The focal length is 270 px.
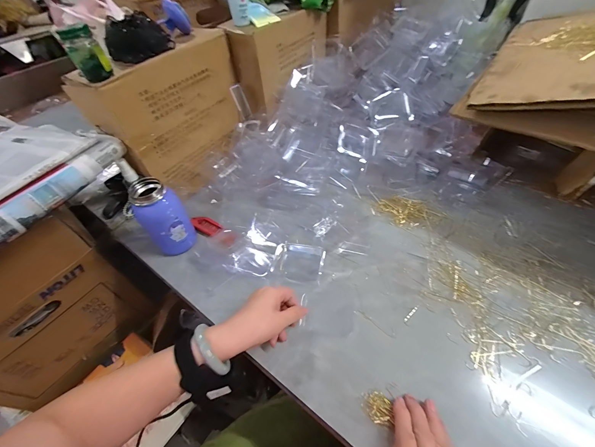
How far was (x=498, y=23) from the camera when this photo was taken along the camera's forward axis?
2.226 ft

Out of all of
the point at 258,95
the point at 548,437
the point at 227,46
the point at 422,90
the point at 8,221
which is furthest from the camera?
the point at 422,90

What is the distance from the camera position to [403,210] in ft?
1.802

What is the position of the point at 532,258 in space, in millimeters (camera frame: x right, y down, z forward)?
(407, 61, 467)

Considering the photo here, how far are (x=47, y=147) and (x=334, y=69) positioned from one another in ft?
1.998

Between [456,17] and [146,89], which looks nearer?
[146,89]

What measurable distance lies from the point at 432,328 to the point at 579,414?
6.91 inches

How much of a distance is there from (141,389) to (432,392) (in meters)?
0.359

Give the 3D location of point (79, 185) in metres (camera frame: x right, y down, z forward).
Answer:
(-0.361, -0.063, 0.447)

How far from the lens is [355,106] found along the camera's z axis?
690 millimetres

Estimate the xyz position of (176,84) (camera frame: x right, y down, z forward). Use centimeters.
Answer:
(-22.8, -26.1, 50.9)

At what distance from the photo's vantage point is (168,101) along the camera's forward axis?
0.509 m

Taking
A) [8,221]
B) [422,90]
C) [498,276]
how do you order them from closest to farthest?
[8,221], [498,276], [422,90]

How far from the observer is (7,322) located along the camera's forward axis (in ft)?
1.618

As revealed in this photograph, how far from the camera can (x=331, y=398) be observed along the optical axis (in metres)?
0.353

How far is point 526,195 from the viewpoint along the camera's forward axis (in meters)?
0.582

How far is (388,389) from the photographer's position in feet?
1.158

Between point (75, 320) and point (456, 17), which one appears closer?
point (75, 320)

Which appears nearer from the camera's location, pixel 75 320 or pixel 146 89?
pixel 146 89

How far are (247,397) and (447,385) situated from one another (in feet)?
1.597

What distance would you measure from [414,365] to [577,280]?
319 millimetres

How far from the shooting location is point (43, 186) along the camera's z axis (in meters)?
0.416

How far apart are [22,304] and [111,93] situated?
42.2cm
